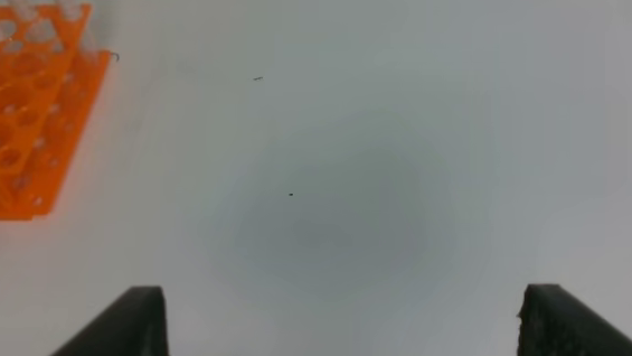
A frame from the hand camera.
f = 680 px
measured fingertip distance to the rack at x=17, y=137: 15 inches
